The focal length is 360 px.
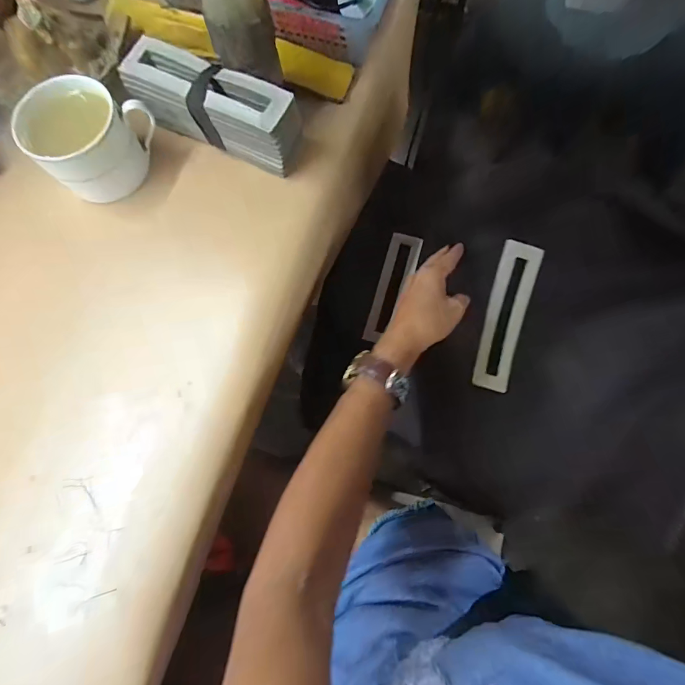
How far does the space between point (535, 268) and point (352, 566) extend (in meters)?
0.361

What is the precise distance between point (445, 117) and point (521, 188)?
0.481 ft

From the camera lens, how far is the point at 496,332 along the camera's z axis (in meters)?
0.385

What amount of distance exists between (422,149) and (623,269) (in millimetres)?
305

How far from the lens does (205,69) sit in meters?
0.310

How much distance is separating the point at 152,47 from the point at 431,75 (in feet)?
1.171

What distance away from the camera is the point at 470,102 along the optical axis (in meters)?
0.495

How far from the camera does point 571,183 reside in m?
0.447

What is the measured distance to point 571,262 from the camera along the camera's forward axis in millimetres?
453

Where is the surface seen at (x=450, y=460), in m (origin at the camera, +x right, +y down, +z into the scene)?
(0.121, 0.133, 0.409)

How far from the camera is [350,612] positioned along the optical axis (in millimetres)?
342

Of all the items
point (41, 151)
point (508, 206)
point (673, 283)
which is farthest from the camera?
point (508, 206)

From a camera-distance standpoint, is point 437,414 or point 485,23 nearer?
point 437,414

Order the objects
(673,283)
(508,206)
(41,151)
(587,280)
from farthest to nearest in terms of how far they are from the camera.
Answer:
(508,206) → (587,280) → (673,283) → (41,151)

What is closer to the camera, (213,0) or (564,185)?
(213,0)

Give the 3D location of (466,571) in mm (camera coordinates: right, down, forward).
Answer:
(114, 211, 336)

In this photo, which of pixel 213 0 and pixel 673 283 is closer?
pixel 213 0

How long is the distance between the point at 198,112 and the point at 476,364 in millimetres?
352

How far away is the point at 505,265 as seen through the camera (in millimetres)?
387

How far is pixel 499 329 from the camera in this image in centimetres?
38.6

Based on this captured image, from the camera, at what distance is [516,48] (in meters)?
0.460

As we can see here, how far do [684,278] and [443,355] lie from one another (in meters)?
0.265

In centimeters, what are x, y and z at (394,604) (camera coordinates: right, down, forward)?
(4.8, 24.1, 33.5)
